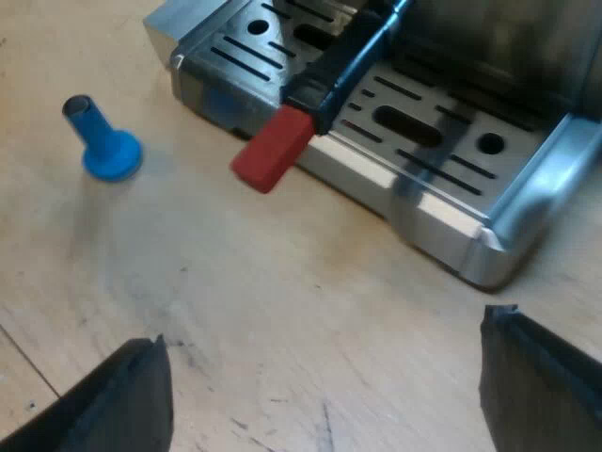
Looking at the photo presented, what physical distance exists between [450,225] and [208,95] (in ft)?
0.758

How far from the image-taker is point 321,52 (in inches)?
18.09

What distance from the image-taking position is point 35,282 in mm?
452

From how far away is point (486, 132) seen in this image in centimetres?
39.5

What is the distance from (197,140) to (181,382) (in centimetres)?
21.5

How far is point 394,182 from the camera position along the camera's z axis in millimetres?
388

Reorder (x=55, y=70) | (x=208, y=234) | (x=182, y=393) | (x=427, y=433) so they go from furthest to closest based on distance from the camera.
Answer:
1. (x=55, y=70)
2. (x=208, y=234)
3. (x=182, y=393)
4. (x=427, y=433)

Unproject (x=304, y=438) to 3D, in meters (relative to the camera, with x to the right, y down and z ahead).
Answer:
(-0.003, 0.127, 0.364)

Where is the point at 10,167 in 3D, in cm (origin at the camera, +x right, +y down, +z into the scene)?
(-26.7, -6.2, 51.9)

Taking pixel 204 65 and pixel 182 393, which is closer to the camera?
pixel 182 393

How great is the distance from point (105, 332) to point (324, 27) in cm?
29.4

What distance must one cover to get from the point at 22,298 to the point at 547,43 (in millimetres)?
420

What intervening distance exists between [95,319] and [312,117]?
0.241 m

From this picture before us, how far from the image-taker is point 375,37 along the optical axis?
31.7 centimetres

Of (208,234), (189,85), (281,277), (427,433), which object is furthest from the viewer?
(189,85)

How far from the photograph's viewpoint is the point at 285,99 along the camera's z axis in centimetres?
30.0

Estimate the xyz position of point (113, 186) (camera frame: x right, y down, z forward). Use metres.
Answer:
(-0.167, -0.042, 0.492)

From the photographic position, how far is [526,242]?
1.209 ft

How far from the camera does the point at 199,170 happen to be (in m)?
0.487

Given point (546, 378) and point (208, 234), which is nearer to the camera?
point (546, 378)

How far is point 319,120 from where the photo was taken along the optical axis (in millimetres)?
296

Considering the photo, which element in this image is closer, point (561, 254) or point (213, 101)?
point (561, 254)

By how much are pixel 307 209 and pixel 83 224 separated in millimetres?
186
